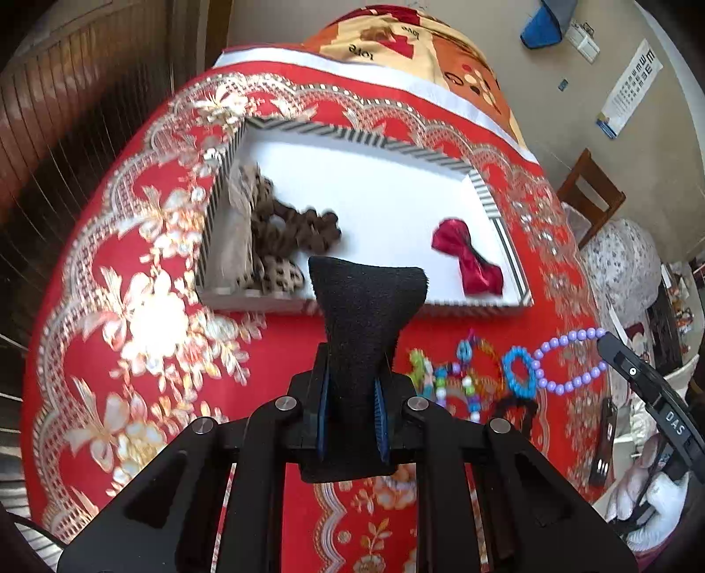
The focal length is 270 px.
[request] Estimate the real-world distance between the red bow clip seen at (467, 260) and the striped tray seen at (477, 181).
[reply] approx 6.0 inches
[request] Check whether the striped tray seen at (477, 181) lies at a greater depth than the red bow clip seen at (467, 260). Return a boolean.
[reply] true
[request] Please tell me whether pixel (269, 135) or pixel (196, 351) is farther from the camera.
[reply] Probably pixel (269, 135).
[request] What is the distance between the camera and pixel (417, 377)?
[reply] It's about 8.3 inches away.
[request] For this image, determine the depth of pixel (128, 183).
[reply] It's 8.4 inches away.
